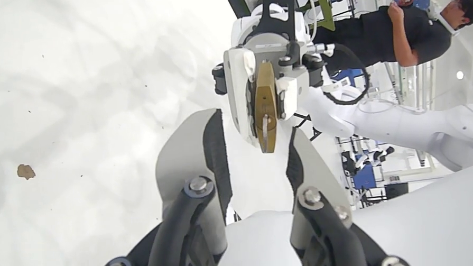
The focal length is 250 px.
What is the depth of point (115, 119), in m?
0.290
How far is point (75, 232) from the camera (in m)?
0.228
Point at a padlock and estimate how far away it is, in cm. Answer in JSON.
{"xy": [265, 91], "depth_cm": 13.7}
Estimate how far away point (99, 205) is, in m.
0.254
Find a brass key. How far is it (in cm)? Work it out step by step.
Position in the image: (267, 136)
Edge pixels: (263, 62), (267, 153)
Span in the image = sqrt((267 - 263)^2 + (153 - 62)^2) = 91 px
Physical span ≈ 5.4 cm
Distance from the camera = focal length * physical span / span in the image = 250 * 5.4 / 91 = 14.8 cm
